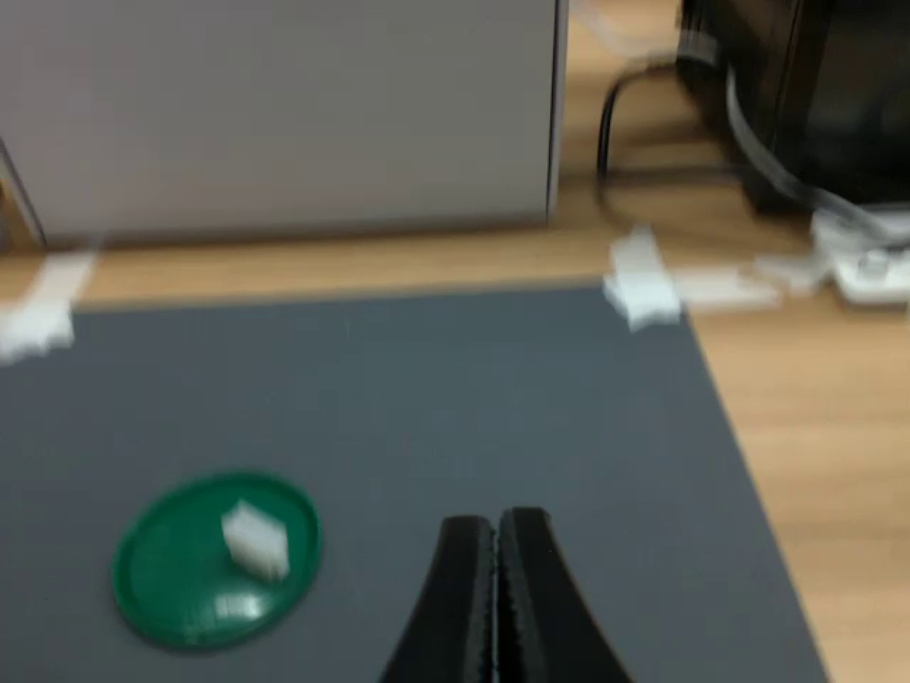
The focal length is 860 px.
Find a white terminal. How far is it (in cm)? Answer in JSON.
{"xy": [253, 534], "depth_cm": 37.6}
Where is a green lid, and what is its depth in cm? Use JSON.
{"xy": [181, 591], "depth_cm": 37.2}
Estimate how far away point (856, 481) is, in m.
0.416
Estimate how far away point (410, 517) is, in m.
0.401
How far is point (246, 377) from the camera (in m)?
0.481
